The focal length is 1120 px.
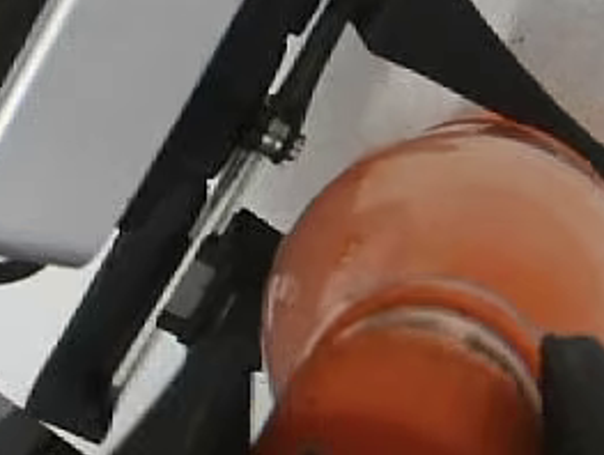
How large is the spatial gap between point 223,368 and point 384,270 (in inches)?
1.37

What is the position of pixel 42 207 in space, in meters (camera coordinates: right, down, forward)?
(-0.035, -0.003, 0.160)

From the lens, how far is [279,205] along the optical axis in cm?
36.3

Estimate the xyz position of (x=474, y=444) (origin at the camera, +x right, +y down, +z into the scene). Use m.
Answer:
(0.016, 0.020, 0.106)

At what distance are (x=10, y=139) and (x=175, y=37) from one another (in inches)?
1.00

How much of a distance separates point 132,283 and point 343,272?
106 millimetres

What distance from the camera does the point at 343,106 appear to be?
35.3 cm

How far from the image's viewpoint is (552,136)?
0.797 ft

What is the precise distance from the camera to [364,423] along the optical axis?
107 mm

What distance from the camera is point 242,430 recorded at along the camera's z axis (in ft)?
0.370

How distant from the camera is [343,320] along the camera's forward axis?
0.388 feet

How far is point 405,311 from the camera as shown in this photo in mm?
116

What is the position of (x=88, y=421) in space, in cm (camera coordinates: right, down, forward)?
(-4.6, 4.2, 25.3)

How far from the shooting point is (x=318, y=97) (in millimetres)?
354

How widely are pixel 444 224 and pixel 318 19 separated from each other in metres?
0.100

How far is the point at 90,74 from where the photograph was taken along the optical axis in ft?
0.504
